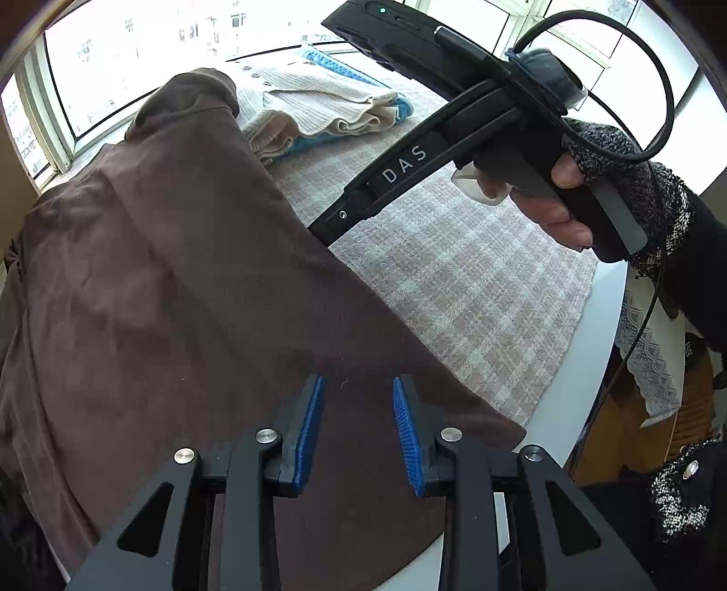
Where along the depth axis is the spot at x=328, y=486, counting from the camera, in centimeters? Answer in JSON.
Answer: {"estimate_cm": 13.6}
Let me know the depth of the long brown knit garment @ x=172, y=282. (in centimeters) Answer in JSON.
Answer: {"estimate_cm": 15.8}
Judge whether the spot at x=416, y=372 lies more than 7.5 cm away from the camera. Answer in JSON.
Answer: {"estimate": true}
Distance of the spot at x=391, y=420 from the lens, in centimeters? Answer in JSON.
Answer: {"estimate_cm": 15.5}
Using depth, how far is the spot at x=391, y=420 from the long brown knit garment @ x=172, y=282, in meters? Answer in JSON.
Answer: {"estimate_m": 0.169}
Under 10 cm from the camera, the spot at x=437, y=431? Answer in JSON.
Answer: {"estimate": true}
